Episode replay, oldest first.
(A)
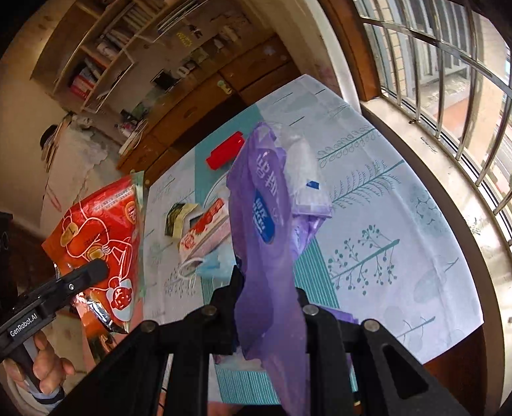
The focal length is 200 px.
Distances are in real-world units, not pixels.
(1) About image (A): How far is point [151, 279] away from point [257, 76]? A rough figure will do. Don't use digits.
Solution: Ninety-six centimetres.
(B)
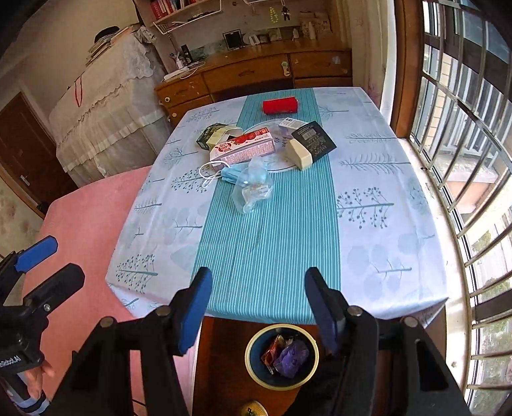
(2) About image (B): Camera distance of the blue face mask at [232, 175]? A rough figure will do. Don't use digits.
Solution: Thirty-eight centimetres.
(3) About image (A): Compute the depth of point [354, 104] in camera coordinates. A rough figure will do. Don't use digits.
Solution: Seventy-three centimetres.
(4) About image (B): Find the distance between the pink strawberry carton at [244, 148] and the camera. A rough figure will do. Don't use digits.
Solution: Forty centimetres.
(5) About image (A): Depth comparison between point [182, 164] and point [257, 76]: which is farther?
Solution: Point [257, 76].
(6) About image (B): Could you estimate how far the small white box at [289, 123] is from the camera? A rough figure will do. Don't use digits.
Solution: Forty-two centimetres.
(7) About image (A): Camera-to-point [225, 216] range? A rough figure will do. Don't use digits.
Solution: Thirty-four centimetres.
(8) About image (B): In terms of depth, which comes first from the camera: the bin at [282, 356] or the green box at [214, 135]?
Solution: The green box.
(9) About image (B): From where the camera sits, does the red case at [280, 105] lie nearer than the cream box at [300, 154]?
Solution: No.
